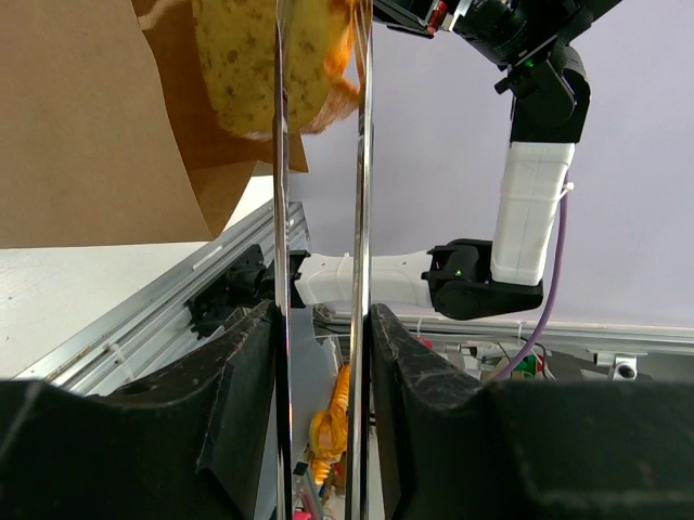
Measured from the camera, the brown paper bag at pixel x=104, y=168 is 20.0 cm away.
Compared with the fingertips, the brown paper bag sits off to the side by 10.6 cm to the left.
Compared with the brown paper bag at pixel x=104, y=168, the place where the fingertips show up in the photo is lower.
